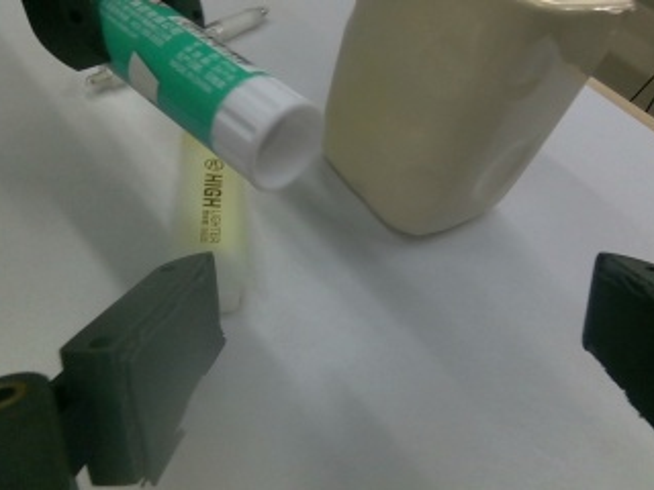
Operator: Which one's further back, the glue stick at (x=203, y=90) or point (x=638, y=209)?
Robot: point (x=638, y=209)
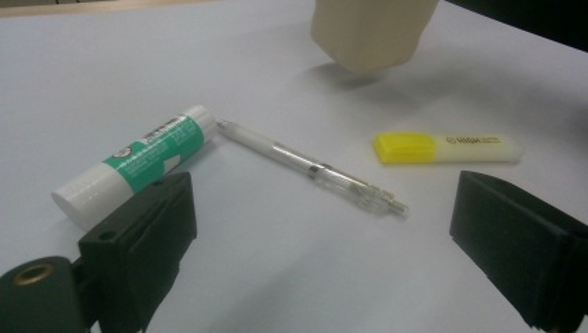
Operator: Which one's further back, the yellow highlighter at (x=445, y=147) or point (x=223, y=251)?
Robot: yellow highlighter at (x=445, y=147)
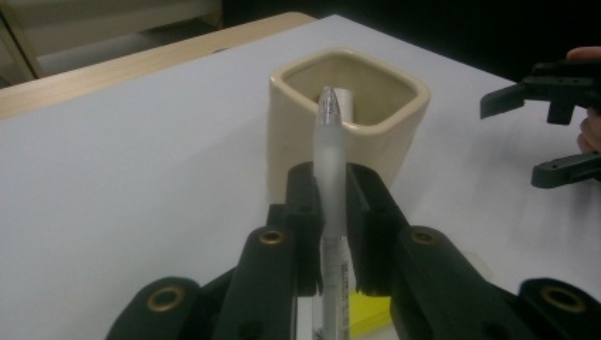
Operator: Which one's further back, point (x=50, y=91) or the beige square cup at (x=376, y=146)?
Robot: point (x=50, y=91)
